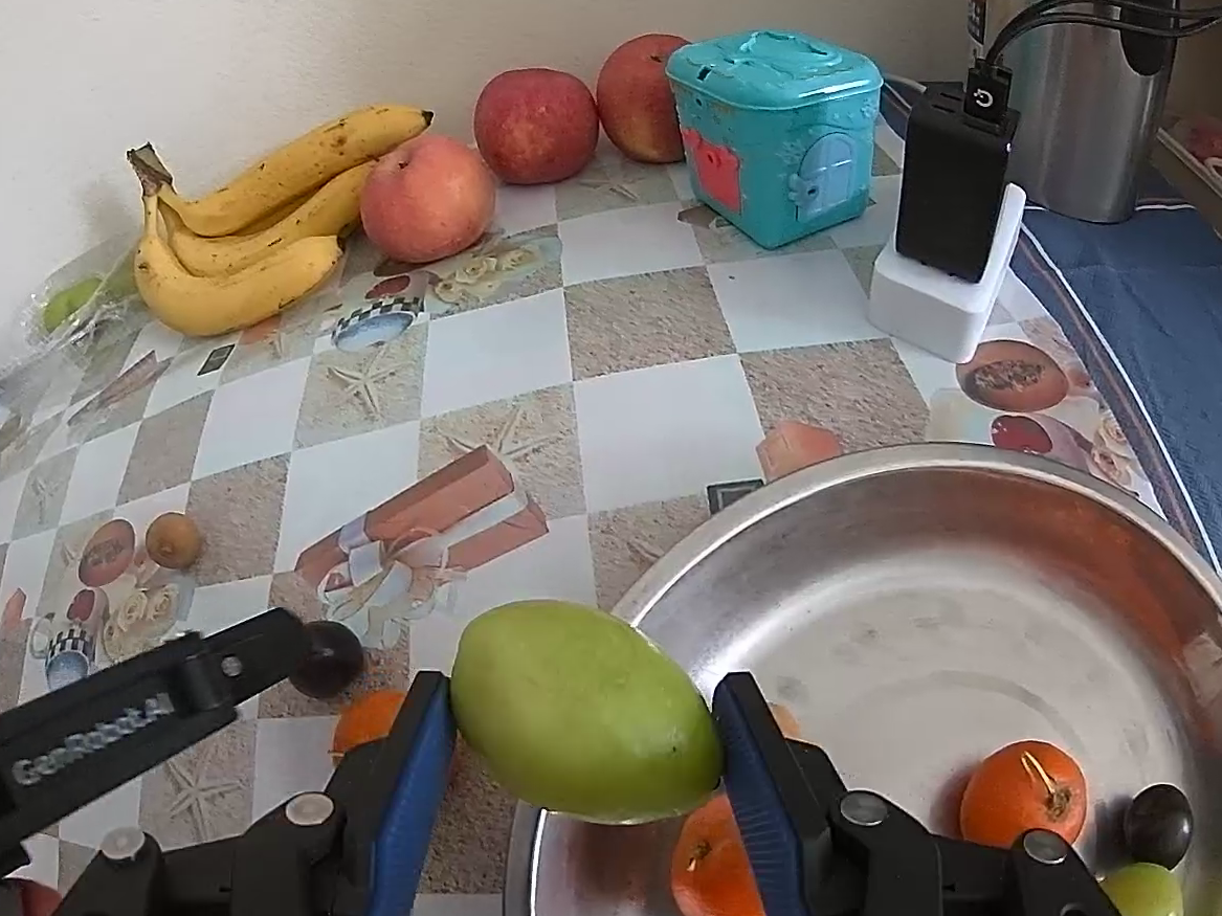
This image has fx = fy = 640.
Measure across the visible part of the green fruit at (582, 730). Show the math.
Real size ≈ 3.5 cm
Endpoints: (559, 812), (616, 618)
Size in the image = √((616 − 559)² + (812 − 618)²) = 202 px
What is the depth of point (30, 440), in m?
0.369
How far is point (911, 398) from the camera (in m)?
0.216
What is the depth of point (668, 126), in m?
0.300
